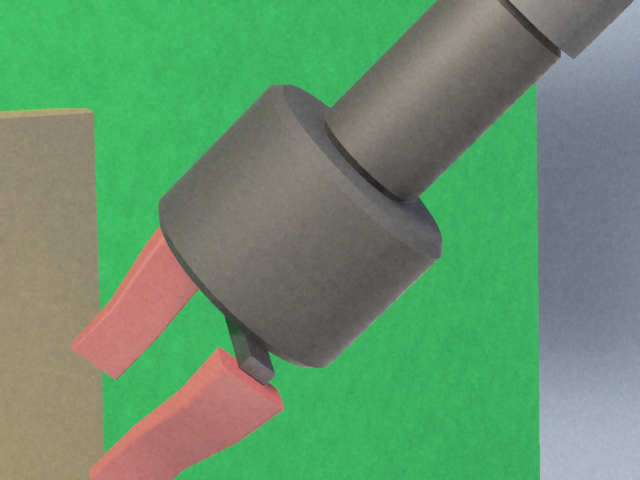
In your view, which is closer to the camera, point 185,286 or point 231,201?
point 231,201

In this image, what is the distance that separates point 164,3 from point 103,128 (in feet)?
1.049

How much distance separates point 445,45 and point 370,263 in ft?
0.248

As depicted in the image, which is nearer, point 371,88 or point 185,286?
point 371,88

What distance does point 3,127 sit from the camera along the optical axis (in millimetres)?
1487

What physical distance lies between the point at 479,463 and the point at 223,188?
4.585 m

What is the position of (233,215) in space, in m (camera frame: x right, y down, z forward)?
(-0.029, -0.008, 0.634)

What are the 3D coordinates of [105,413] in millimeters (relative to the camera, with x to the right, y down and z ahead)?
(-390, 316, 3502)

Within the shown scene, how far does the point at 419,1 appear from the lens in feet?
15.505

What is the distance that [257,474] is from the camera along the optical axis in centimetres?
403.2

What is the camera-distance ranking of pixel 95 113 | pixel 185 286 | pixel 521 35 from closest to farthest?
pixel 521 35 < pixel 185 286 < pixel 95 113

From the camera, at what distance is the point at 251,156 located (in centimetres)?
63.6

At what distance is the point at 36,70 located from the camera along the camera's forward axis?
328.2cm

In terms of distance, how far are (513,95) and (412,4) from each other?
4085mm

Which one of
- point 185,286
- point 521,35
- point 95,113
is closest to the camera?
point 521,35

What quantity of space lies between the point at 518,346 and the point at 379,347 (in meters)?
0.936

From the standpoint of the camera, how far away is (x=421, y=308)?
15.694ft

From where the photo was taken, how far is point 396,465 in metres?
4.670

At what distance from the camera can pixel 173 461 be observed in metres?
0.650

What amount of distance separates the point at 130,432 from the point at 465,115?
0.154 metres

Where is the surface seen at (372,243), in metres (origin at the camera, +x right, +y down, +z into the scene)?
(0.017, 0.001, 0.630)

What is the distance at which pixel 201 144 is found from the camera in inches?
149.19
